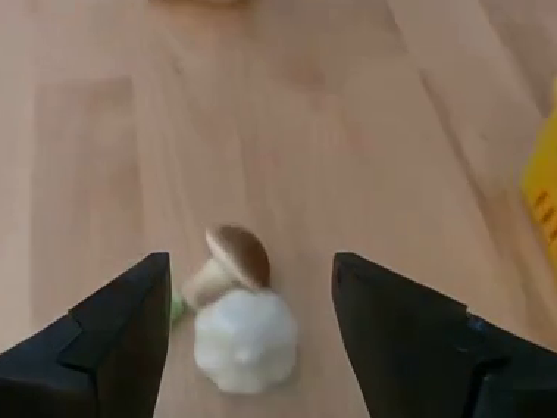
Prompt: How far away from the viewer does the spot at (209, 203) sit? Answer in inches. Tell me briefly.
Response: The distance from the camera to the spot at (209, 203) is 8.0 inches.

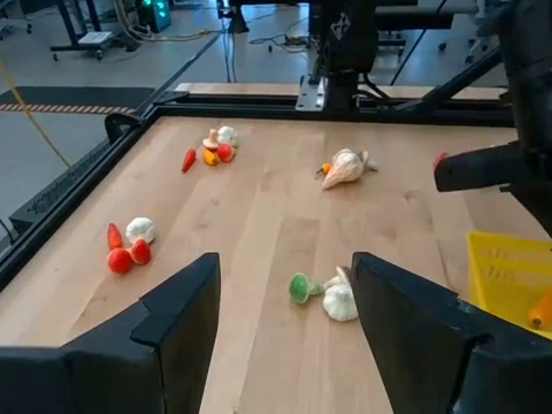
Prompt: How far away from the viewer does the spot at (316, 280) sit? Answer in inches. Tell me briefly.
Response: The distance from the camera to the spot at (316, 280) is 16.3 inches.

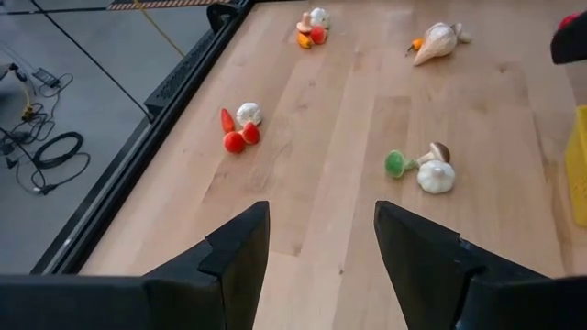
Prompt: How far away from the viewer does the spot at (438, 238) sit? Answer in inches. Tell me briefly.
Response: The distance from the camera to the spot at (438, 238) is 2.9 inches.

